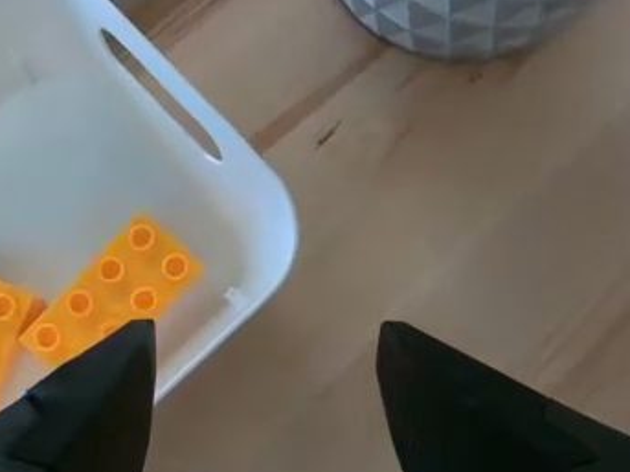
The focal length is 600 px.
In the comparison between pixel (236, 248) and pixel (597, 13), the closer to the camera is pixel (236, 248).
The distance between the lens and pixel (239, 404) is 22.8 cm.
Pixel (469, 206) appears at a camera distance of 26.4 cm.
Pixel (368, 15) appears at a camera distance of 26.0 cm.
